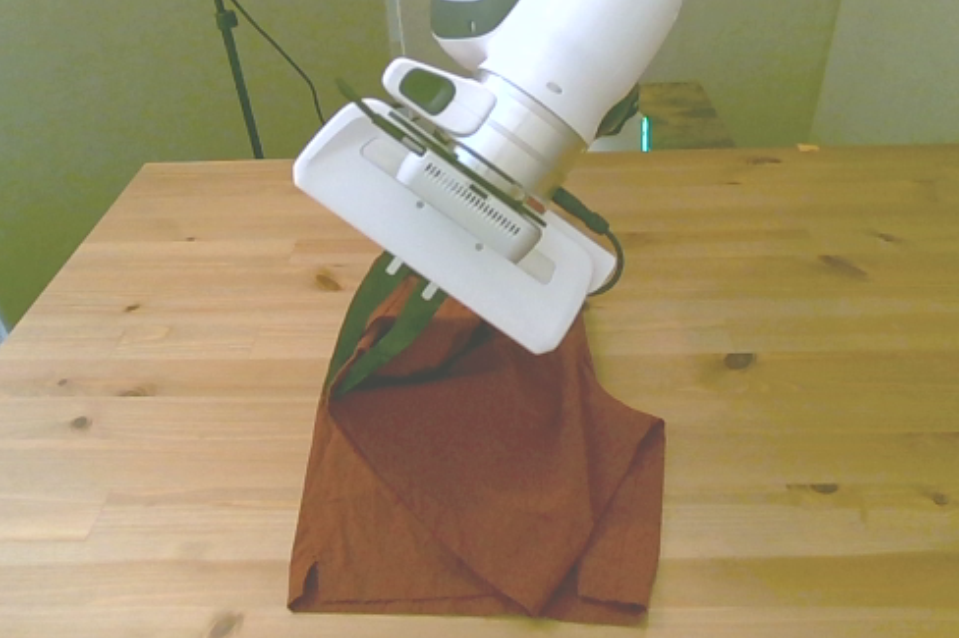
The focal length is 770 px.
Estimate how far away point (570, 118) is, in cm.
46.7
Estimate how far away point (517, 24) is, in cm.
48.1
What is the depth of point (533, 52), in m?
0.47
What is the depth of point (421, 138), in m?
0.47
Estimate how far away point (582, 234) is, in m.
0.49
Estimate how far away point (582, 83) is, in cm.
46.7
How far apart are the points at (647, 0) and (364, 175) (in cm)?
20.3
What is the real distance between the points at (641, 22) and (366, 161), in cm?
18.9
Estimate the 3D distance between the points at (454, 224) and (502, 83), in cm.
9.3
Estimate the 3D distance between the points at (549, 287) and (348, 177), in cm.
14.4
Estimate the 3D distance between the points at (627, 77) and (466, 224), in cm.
13.7
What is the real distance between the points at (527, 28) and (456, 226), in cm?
13.0
